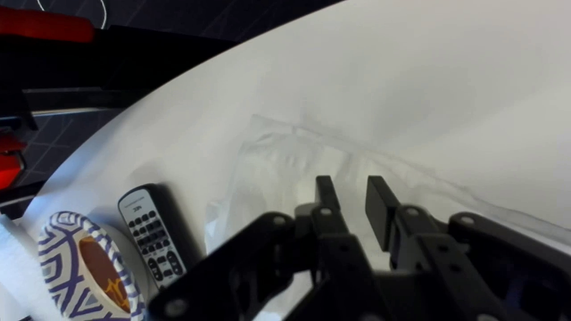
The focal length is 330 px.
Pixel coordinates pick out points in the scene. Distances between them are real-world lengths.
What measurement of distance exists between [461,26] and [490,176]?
78mm

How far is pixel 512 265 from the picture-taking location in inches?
4.03

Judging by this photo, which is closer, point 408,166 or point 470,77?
point 470,77

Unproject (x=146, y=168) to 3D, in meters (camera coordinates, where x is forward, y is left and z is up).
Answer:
(0.288, 0.125, -0.007)

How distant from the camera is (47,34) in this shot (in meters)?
0.268

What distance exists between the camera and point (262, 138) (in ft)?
0.735

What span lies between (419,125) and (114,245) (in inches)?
10.07

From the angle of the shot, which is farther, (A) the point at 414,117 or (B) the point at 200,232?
(B) the point at 200,232

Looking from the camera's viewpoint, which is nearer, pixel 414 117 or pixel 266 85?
pixel 414 117

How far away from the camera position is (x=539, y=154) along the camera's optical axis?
159 millimetres

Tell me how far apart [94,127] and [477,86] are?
1660mm

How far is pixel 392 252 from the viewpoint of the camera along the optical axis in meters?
0.132

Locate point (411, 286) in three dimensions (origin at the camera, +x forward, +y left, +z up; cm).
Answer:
(9.0, -3.4, -3.5)

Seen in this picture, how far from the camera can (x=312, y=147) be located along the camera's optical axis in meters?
0.208

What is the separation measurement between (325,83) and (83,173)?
0.901 ft

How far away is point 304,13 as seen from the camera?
3.003 feet

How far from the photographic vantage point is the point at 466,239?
4.52 inches

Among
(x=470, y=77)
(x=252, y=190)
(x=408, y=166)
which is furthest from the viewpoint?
(x=252, y=190)

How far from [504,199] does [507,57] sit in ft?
0.233

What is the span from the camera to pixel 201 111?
248mm

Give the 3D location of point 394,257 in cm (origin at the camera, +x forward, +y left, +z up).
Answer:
(13.0, -4.2, -3.8)

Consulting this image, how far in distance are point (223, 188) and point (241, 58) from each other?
97 millimetres

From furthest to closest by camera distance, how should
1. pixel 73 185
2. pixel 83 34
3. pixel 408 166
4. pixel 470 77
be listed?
pixel 73 185 → pixel 83 34 → pixel 408 166 → pixel 470 77
